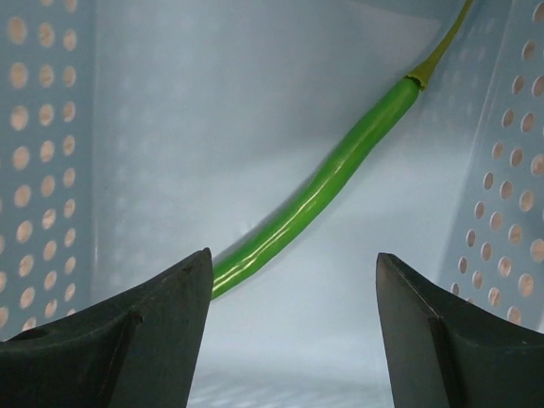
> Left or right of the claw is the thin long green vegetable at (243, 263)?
left
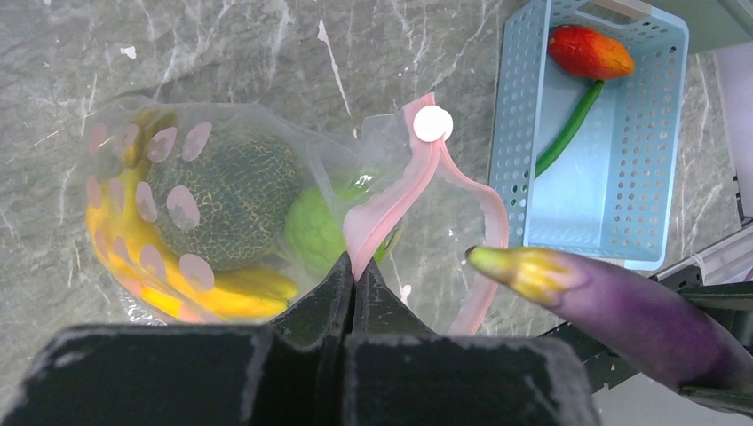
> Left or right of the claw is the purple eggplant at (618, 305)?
right
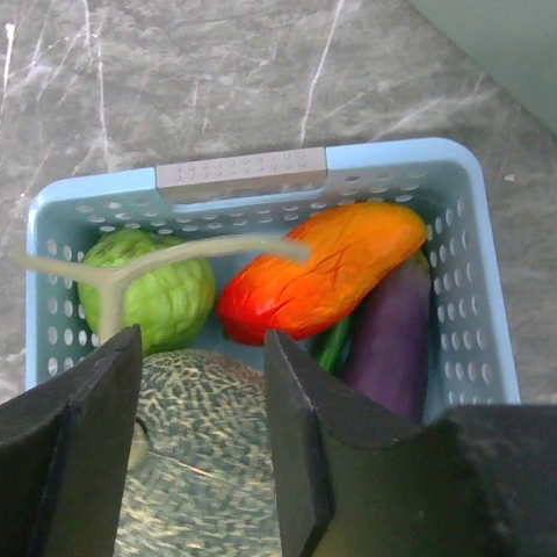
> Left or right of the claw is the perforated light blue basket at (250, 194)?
right
